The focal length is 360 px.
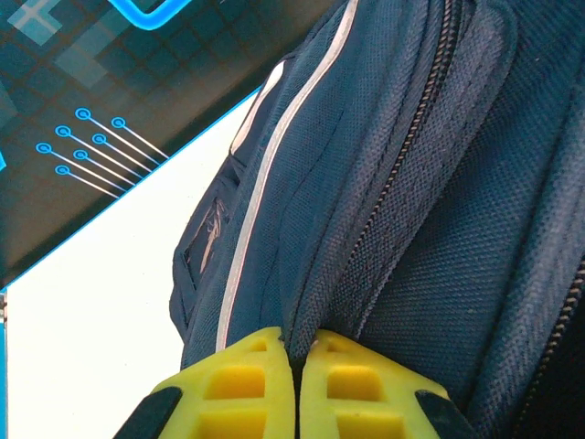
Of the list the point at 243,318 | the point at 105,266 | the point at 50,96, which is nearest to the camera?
the point at 243,318

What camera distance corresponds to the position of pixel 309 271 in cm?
7.9

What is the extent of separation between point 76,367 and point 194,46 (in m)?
0.46

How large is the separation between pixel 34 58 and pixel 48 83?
1.24 inches

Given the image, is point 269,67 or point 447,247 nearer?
point 447,247

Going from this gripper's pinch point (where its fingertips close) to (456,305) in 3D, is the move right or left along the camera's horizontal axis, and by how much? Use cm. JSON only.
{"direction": "right", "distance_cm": 3.1}

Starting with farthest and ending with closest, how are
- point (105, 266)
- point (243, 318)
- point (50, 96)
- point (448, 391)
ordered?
point (105, 266) → point (50, 96) → point (243, 318) → point (448, 391)

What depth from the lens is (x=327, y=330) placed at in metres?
0.08

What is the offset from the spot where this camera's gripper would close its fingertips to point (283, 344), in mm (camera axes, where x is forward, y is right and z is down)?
(-13, -3, -6)

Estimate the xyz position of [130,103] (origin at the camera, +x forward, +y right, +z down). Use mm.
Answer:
(475, -218, -155)

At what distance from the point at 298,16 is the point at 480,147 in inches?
19.18

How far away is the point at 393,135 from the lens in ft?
0.24

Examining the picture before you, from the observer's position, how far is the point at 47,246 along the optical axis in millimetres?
600

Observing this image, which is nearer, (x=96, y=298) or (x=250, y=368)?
(x=250, y=368)

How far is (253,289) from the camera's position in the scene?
110 millimetres

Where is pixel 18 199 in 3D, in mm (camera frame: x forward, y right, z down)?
(511, -398, -28)

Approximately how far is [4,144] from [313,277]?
0.53m

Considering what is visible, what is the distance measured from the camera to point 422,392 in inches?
2.40

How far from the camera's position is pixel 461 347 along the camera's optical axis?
0.221 feet

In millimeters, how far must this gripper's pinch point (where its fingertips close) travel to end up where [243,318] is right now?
25

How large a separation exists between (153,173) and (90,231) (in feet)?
0.46

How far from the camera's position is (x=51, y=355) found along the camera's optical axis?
50.6 centimetres

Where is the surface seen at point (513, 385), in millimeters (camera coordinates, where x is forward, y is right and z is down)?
(61, 38, 29)

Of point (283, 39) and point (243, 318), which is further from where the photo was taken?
point (283, 39)

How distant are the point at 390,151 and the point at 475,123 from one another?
1.8cm

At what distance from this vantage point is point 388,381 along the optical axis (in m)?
0.07

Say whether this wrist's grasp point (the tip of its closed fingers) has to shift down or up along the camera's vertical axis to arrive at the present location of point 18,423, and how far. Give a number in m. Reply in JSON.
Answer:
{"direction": "down", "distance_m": 0.249}
